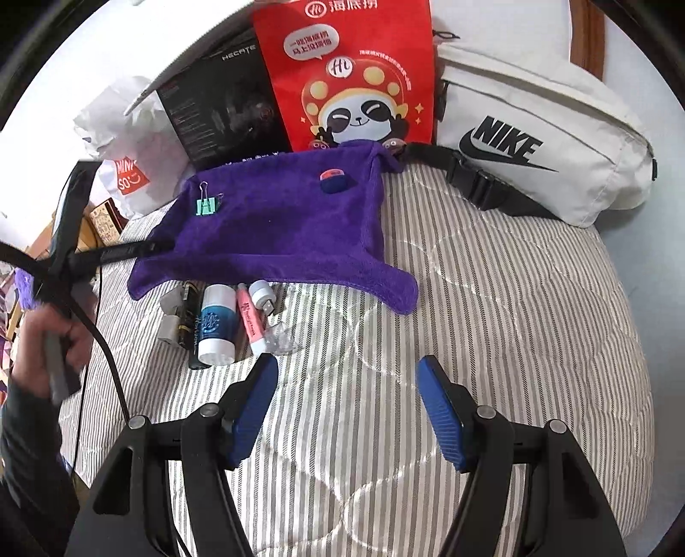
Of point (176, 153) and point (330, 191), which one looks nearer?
point (330, 191)

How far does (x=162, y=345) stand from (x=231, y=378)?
11.7 centimetres

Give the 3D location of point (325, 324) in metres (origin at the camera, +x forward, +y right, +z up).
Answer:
(0.239, -0.021, -0.031)

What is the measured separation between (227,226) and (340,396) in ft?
0.90

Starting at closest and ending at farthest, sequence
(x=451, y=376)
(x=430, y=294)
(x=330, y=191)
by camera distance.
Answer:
(x=451, y=376) < (x=430, y=294) < (x=330, y=191)

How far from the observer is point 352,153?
1.091 feet

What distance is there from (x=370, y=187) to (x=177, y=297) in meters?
0.26

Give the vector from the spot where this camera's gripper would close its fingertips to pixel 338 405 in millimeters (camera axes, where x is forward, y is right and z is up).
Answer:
(68, -9, -56)

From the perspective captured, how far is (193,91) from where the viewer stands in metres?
0.28

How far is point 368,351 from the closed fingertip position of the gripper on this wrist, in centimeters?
9.2

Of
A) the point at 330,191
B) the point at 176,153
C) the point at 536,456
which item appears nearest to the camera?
the point at 536,456

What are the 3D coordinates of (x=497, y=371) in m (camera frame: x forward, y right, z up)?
(0.189, 0.126, -0.068)

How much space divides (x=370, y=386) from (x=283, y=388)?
0.07 m

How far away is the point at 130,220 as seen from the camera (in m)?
0.45

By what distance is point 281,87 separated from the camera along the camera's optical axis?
285 mm

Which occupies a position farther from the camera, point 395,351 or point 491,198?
point 491,198

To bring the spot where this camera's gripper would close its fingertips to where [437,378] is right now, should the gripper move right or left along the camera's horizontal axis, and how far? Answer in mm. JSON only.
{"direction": "right", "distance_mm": 34}

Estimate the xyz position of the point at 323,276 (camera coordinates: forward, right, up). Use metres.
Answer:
(0.246, -0.024, 0.014)

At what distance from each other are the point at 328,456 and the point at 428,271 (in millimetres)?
191

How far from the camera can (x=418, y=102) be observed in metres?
0.29

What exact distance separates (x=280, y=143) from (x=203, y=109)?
157 millimetres

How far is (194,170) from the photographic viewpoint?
432 mm

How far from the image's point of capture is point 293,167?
0.36 meters

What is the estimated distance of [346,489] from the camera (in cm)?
15.8

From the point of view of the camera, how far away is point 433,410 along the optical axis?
0.09 meters

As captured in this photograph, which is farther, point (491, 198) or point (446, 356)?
point (491, 198)

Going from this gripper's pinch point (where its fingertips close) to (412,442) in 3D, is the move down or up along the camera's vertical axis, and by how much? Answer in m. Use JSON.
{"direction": "down", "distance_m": 0.078}
